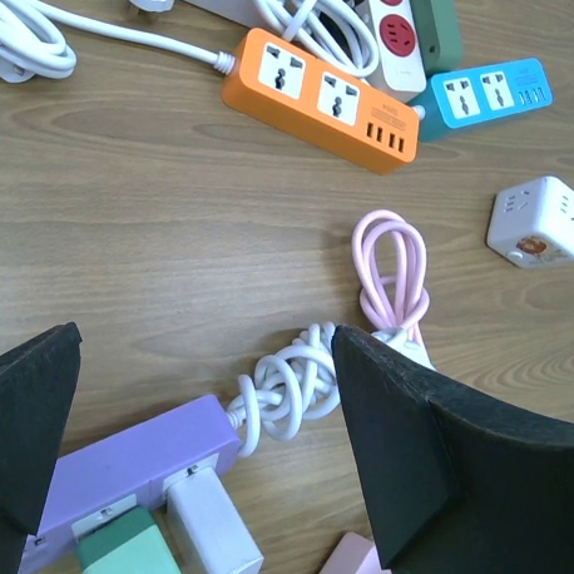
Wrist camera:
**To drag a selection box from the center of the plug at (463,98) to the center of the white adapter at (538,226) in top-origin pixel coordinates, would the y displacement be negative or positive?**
Positive

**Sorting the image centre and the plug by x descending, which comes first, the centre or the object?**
The object

